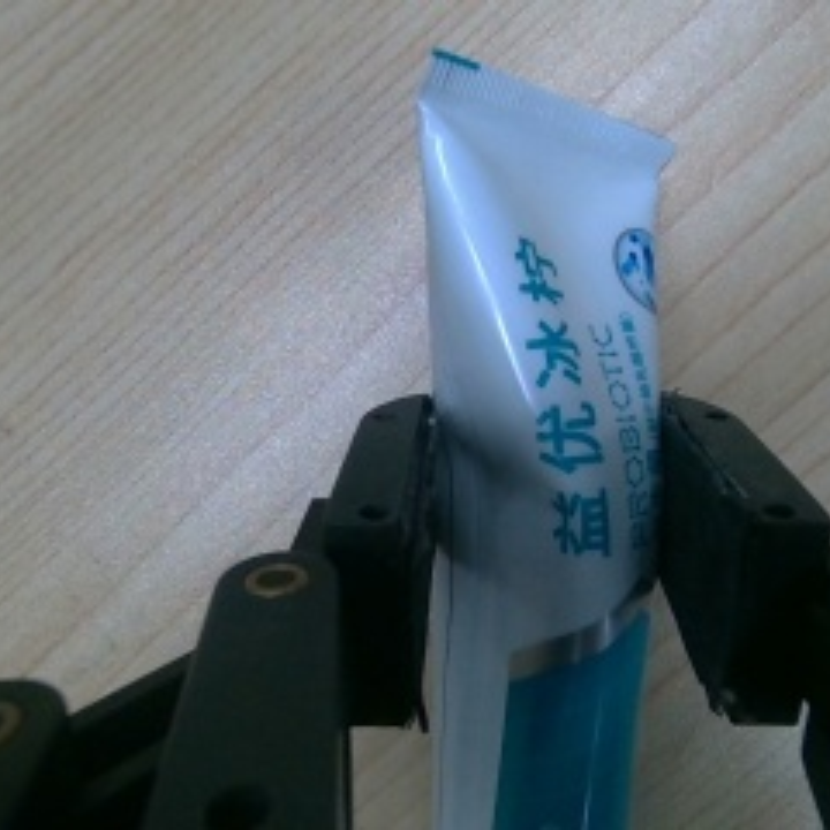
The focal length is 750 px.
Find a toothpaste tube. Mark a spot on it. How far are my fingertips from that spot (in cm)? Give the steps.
Where the fingertips would meet: pixel (531, 465), depth: about 11.4 cm
Toothpaste tube: pixel (541, 171), depth: about 8.0 cm
Ahead = object depth - fingertip depth = 8.0 - 11.4 = -3.4 cm
Right of the fingertips: about -0.2 cm
Down from the fingertips: about -3.4 cm
Straight-line distance = sqrt(ahead^2 + right^2 + down^2) = sqrt((-3.4)^2 + (-0.2)^2 + (-3.4)^2) = 4.8 cm
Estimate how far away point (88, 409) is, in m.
0.126
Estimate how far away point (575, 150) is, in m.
0.084
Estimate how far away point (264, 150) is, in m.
0.120
